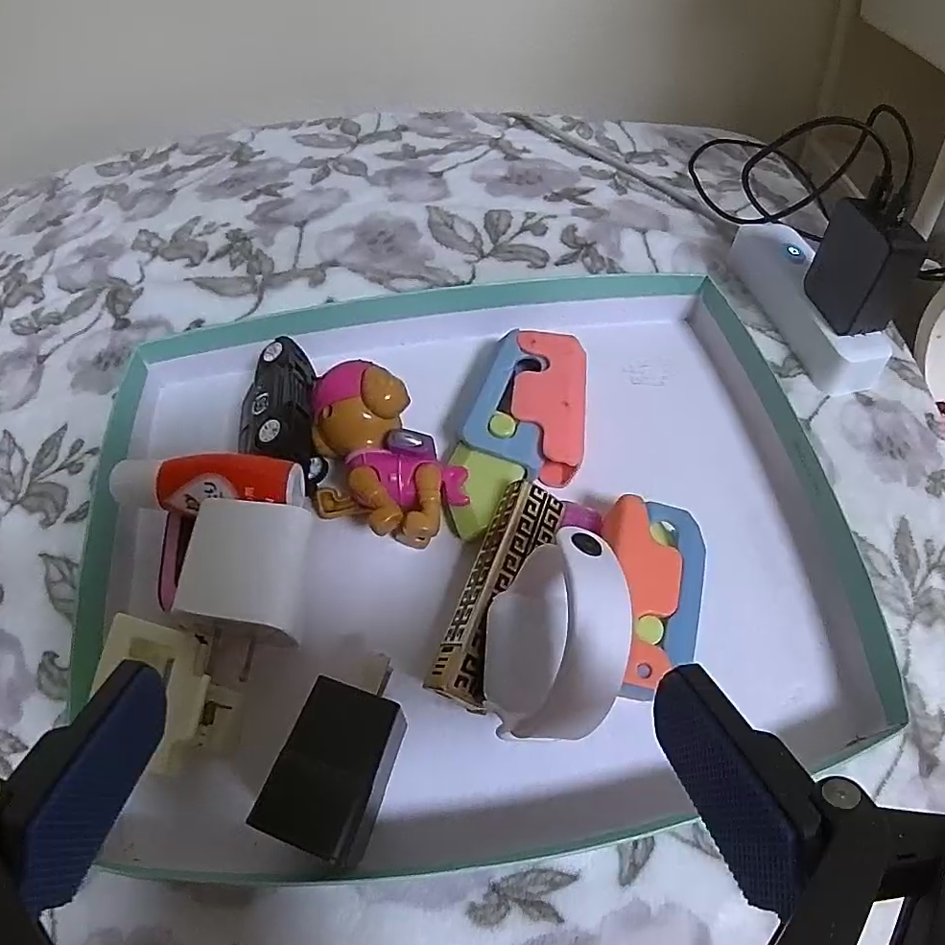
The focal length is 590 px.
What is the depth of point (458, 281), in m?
0.31
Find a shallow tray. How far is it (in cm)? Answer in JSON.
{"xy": [690, 420], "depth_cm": 24.8}
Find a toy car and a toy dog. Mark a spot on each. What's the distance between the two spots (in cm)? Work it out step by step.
Toy car: pixel (274, 412), depth ≈ 22.7 cm
Toy dog: pixel (396, 481), depth ≈ 21.4 cm
Difference in the image plane ≈ 5.5 cm
Depth difference = 22.7 - 21.4 = 1.3 cm
Total distance = sqrt(difference in the image plane^2 + depth difference^2) = sqrt(5.5^2 + 1.3^2) = 5.7 cm
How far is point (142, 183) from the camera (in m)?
0.42
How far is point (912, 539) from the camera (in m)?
0.21
